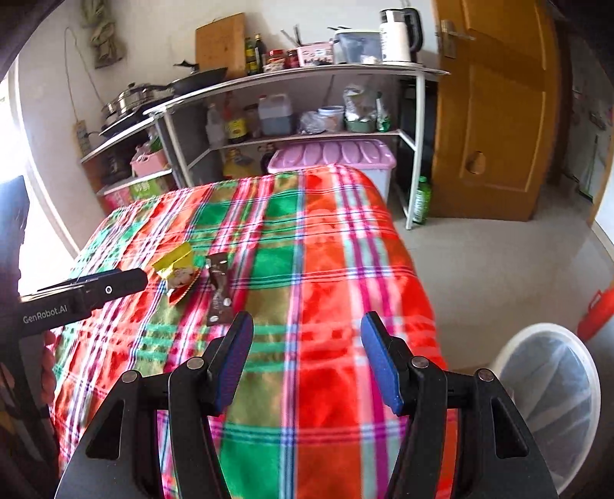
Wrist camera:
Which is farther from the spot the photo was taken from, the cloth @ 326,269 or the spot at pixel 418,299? The cloth @ 326,269
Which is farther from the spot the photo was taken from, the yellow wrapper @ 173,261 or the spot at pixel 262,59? The spot at pixel 262,59
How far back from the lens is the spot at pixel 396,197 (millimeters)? 1231 mm
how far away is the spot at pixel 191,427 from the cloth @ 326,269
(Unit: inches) 7.5 in
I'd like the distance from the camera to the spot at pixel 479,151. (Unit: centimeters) 79.5 cm
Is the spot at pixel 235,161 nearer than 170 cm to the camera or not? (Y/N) Y
